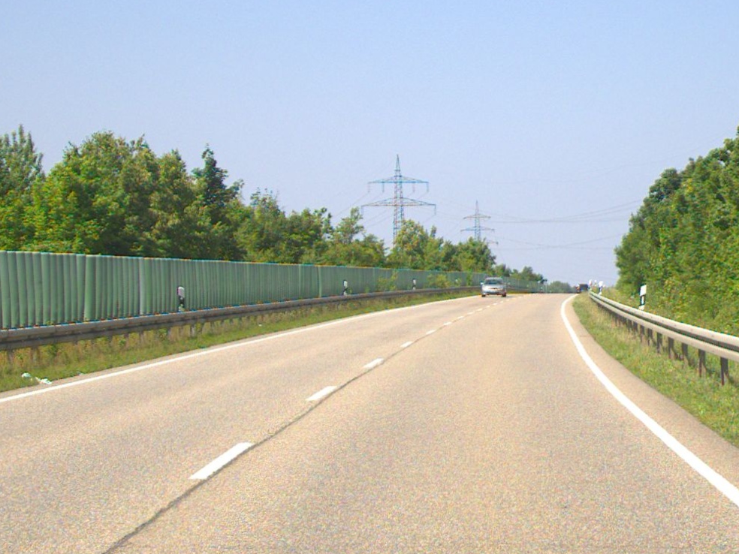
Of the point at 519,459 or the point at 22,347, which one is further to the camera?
the point at 22,347

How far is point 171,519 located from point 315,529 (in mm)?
1050

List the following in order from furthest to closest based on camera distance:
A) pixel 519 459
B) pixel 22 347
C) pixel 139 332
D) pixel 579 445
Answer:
pixel 139 332 → pixel 22 347 → pixel 579 445 → pixel 519 459

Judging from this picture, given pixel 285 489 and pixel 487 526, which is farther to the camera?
pixel 285 489

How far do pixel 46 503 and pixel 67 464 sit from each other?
3.13 metres

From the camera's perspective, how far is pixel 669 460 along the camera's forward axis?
66.6 ft

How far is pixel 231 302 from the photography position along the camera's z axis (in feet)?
214

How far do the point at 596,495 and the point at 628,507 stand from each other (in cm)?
91

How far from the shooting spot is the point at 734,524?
601 inches

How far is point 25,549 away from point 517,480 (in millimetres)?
5329

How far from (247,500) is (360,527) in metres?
1.85

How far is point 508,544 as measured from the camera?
46.1 ft

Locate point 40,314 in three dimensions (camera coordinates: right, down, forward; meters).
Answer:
(-5.20, 0.59, 40.98)

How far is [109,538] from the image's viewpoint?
1448 cm

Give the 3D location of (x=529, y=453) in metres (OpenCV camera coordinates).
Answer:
(1.32, 1.45, 21.16)

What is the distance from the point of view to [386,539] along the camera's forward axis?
47.6ft

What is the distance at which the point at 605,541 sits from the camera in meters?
14.3

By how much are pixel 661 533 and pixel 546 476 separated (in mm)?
4093

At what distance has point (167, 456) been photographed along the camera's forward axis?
20.9 m

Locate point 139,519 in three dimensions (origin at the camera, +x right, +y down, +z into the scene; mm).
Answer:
(-1385, 1453, 15565)

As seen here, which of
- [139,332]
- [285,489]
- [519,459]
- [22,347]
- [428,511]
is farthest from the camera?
[139,332]

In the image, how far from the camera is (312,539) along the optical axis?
14.5 metres
